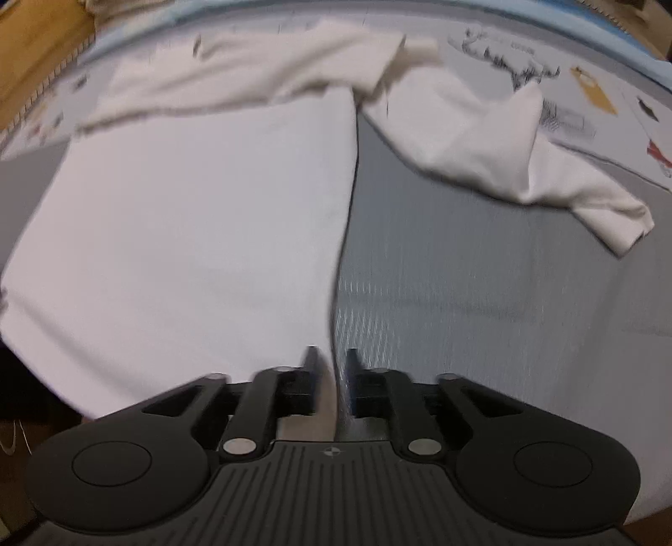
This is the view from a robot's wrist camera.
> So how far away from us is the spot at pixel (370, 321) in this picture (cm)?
It's 20.8 centimeters away.
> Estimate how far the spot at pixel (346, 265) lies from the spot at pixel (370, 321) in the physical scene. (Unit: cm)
~4.5 centimeters
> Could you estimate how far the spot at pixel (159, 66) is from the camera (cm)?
About 36.8 centimeters from the camera.
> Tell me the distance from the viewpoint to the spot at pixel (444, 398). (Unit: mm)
Estimated at 81 millimeters.
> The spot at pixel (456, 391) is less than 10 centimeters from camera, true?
yes
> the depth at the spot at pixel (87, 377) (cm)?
Approximately 21.2 centimeters.
